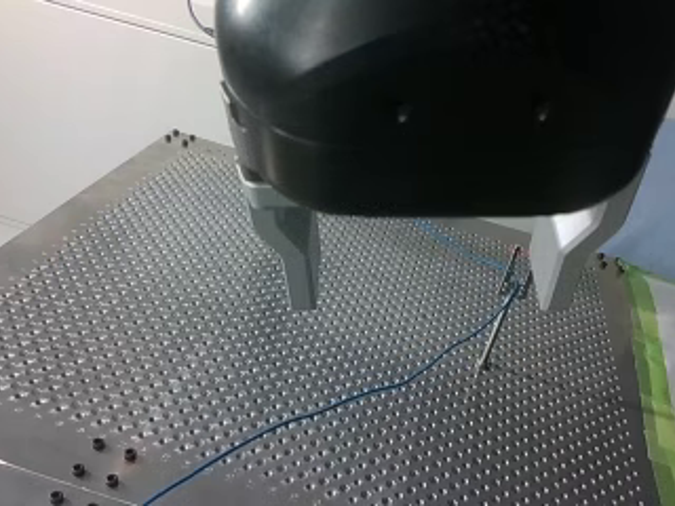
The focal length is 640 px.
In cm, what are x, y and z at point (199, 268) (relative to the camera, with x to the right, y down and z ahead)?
(-17.5, 2.0, 82.7)

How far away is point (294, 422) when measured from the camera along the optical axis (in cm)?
63.0

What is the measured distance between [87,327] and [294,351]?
22.0cm

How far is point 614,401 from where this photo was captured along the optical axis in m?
0.752

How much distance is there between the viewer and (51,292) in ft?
2.421

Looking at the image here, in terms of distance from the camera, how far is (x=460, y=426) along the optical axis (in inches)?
26.37

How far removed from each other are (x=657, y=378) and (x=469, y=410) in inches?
11.57

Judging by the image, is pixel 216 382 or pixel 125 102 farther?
pixel 125 102

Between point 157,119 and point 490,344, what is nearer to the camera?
point 490,344

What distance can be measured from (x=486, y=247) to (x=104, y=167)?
3.984 ft

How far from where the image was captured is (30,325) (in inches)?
27.01

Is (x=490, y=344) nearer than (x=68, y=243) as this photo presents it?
Yes

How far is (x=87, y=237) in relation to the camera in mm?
841

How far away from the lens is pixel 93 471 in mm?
549

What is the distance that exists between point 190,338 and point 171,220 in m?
0.253

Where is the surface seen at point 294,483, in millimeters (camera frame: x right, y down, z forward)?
(-39, 207, 573)

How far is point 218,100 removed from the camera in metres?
1.629
